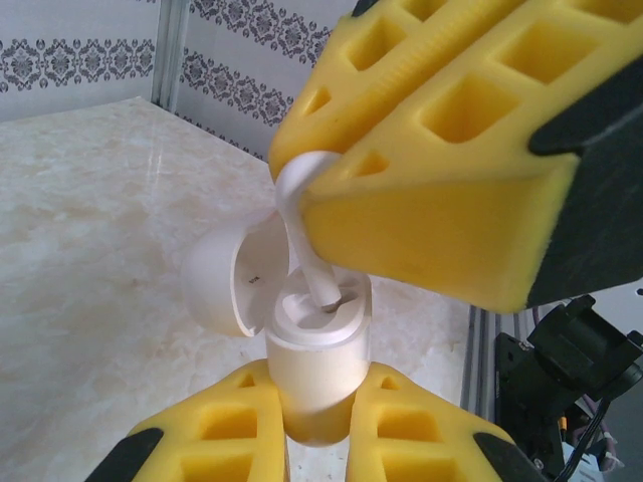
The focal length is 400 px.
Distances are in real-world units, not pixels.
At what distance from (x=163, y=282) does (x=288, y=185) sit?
1.276 ft

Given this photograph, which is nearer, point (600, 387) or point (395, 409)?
point (395, 409)

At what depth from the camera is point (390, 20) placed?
0.07m

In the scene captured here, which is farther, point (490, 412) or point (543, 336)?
point (490, 412)

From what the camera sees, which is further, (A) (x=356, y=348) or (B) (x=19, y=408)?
(B) (x=19, y=408)

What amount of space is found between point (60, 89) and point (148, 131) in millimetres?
140

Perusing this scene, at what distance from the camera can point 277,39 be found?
0.70 metres

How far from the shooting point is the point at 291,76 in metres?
0.72

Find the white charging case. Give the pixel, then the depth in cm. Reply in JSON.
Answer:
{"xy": [307, 351], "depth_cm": 7.0}

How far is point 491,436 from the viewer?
0.06m

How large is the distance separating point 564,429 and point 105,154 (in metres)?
0.70

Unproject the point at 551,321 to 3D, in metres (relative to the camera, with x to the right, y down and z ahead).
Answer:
(0.232, 0.076, 0.385)

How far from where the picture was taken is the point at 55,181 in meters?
0.49

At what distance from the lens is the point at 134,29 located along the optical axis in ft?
2.28

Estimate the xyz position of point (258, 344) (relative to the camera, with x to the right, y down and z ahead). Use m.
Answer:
(-0.056, 0.101, 0.398)

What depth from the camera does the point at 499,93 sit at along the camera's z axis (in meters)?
0.05

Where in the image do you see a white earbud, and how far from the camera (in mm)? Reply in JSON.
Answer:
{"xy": [293, 216], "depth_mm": 71}

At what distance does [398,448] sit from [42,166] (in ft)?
1.94

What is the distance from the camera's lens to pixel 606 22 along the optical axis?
4.9cm
